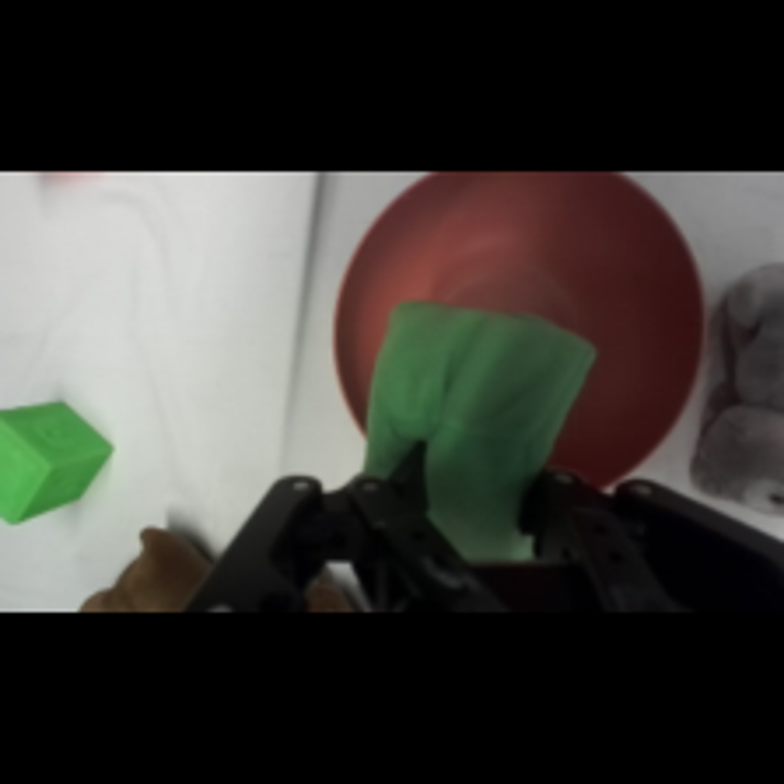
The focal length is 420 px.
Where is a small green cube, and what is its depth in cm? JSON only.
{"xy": [47, 460], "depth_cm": 27.2}
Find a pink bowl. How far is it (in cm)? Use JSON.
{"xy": [614, 299], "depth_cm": 22.9}
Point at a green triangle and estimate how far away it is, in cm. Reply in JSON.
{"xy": [477, 411], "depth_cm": 13.1}
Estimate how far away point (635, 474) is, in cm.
25.6
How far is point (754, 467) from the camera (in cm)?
20.4
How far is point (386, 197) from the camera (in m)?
0.266
